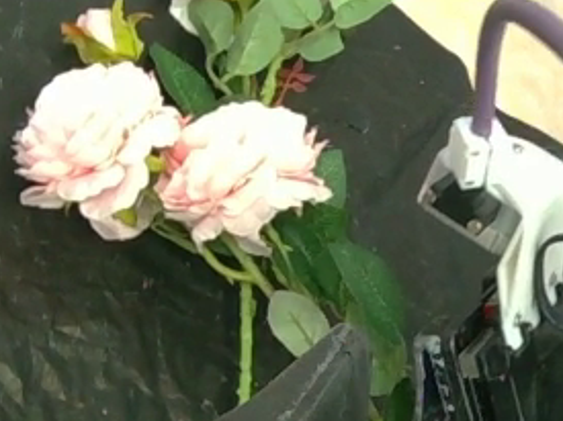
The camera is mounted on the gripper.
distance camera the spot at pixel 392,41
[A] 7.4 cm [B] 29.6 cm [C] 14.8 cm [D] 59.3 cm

[D]

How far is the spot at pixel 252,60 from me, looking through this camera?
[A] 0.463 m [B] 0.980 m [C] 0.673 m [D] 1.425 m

[A]

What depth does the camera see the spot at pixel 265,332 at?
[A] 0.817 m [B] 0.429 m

[B]

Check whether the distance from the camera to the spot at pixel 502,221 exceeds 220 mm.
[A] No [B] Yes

[B]

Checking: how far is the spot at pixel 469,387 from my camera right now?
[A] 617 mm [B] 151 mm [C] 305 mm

[C]

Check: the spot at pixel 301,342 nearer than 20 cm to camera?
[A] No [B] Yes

[A]

